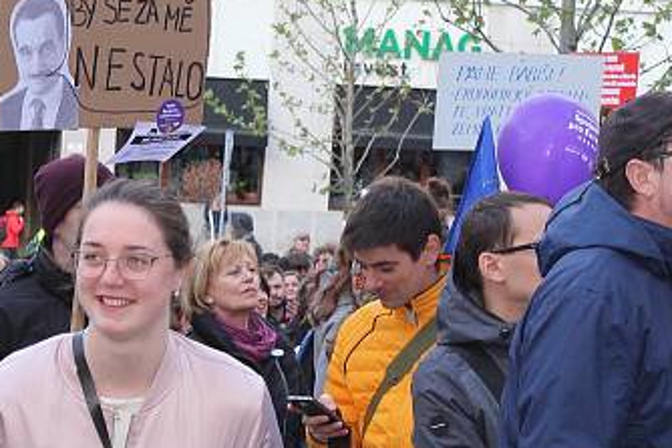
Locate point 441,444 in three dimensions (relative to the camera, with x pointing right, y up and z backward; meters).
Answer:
(0.29, -0.62, -5.60)

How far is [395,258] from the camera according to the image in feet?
20.2

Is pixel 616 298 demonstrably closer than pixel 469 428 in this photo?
Yes

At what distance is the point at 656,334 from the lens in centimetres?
472

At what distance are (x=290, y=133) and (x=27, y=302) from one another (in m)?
26.8

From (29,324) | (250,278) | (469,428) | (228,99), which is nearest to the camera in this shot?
(469,428)

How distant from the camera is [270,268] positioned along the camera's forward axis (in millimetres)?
15260

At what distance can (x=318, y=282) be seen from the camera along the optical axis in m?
14.1

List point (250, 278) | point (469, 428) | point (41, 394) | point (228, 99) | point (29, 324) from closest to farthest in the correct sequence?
1. point (41, 394)
2. point (469, 428)
3. point (29, 324)
4. point (250, 278)
5. point (228, 99)

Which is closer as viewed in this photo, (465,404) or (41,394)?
(41,394)

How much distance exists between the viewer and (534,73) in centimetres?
1058

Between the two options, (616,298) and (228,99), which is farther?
(228,99)

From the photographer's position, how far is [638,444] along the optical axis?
4704 mm

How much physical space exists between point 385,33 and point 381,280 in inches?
1088

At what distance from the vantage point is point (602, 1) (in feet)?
64.2

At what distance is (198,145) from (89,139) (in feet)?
89.1

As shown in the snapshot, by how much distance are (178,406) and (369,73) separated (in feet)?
94.4

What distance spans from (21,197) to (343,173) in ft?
21.6

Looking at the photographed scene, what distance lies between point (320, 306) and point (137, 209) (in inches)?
172

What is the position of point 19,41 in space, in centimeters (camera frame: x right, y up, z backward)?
(-129, 74, -795)

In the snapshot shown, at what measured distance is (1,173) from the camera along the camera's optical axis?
113 feet

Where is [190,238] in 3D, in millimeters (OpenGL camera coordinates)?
(-353, -34, -4771)

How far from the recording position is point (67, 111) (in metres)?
7.96
